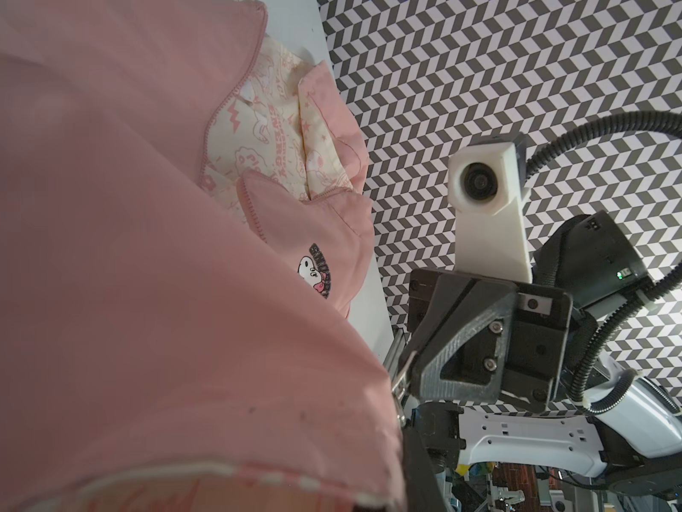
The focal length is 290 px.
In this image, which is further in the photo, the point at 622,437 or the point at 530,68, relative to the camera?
the point at 530,68

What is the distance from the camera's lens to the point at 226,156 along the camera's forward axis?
0.280m

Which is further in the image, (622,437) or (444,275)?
(622,437)

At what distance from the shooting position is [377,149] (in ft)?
2.110

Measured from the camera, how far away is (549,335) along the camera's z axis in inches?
5.98

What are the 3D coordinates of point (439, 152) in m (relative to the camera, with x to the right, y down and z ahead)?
(0.210, -0.200, 0.586)

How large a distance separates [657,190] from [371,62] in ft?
1.929

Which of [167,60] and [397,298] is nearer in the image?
[167,60]

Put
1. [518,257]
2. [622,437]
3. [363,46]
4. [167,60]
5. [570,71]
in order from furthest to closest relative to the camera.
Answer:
[363,46], [570,71], [622,437], [167,60], [518,257]

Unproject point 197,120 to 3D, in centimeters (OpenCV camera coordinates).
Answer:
(-10.9, -9.7, 25.6)

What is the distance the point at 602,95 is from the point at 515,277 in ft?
1.687

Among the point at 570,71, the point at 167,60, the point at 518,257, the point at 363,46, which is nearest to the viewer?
the point at 518,257

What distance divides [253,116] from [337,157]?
133 millimetres

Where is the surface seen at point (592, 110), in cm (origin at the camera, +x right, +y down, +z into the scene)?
(44.3, -24.3, 45.3)

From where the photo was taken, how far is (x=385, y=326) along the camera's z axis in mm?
680

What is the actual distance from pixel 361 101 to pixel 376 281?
14.79 inches

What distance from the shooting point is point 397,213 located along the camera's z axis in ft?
2.130

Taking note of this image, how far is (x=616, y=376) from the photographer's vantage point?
25.1cm

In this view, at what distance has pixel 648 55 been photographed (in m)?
0.413

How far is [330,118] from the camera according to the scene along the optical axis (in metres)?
0.443

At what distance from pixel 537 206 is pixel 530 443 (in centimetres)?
42.2

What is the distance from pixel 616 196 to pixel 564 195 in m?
0.086

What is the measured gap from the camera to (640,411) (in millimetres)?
250
